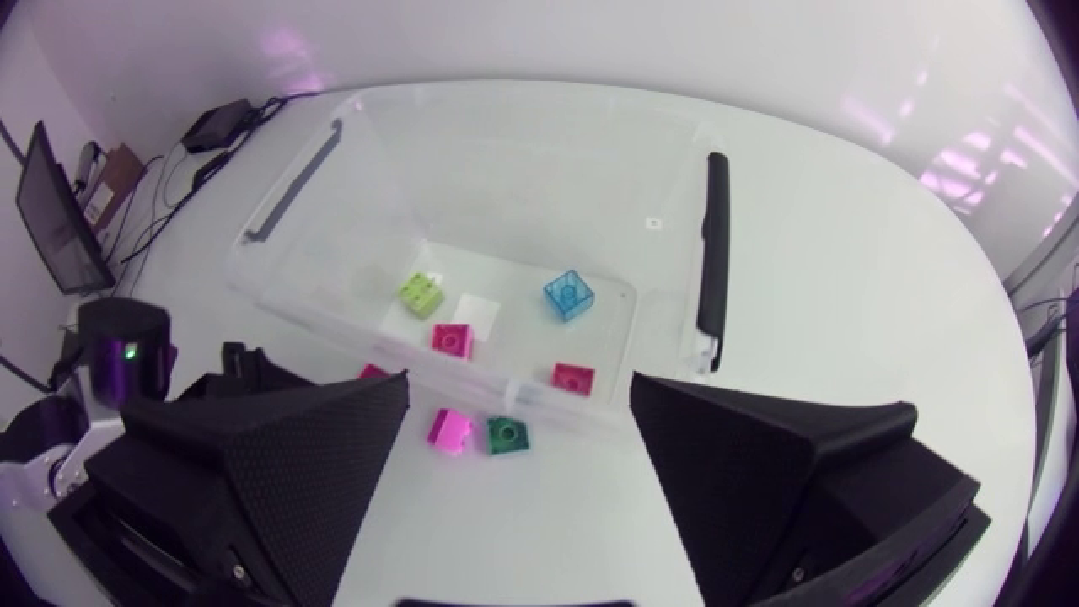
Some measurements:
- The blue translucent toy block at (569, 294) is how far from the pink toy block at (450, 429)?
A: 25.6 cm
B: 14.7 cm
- B
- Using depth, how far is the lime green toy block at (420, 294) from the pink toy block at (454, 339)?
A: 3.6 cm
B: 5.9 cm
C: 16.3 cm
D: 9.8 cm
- B
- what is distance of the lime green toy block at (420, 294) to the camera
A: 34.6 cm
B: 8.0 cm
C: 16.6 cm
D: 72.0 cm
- A
